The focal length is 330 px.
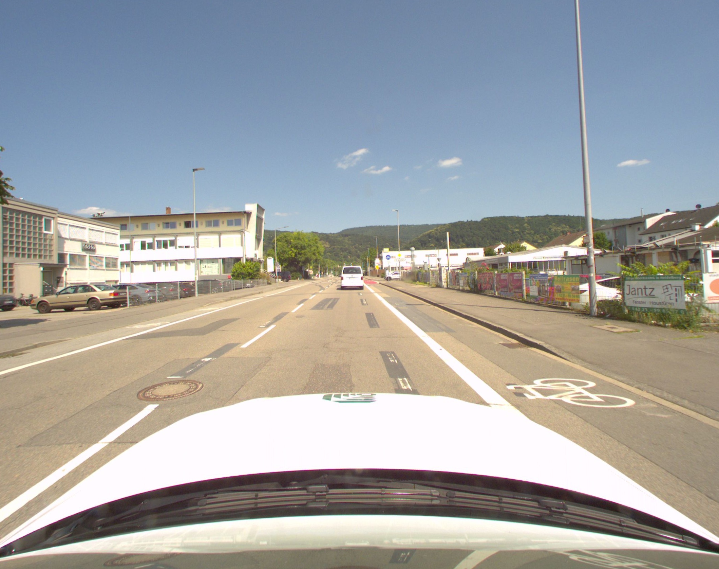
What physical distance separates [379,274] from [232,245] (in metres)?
36.3

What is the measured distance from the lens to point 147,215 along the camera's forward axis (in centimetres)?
4856

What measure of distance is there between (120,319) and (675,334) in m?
17.0

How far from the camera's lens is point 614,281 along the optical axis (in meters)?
8.79

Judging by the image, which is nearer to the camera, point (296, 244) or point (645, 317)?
point (645, 317)

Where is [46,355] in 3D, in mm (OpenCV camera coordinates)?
(-6966, 1546, 7060)

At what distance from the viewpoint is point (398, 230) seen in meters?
43.0

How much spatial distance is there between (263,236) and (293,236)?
59.9ft

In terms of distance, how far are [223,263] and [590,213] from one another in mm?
49197

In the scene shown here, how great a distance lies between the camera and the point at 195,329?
954 centimetres

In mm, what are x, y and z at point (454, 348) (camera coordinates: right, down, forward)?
(1869, 1247, 6721)

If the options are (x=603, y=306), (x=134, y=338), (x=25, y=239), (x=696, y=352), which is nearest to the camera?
(x=696, y=352)

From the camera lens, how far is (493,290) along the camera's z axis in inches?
646

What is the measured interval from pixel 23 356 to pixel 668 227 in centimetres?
9813

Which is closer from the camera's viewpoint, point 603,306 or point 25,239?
point 603,306

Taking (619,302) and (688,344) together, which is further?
(619,302)

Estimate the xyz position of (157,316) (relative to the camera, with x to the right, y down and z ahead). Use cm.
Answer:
(-883, 135, 1402)

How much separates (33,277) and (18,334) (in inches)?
967

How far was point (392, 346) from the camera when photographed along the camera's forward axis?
6.85 m

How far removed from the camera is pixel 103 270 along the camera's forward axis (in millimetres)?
37691

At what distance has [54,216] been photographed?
98.5ft

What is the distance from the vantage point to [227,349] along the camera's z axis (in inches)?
264

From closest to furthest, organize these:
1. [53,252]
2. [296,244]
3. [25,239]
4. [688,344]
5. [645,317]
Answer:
[688,344] < [645,317] < [25,239] < [53,252] < [296,244]
